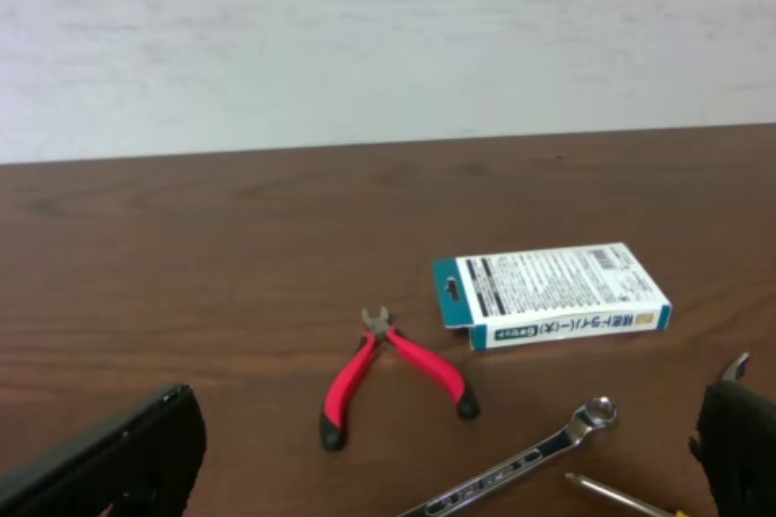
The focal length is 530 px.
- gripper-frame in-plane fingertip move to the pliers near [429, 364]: Left: 0.008 m, then down: 0.131 m
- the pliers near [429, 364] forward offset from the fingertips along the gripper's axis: 0.183 m
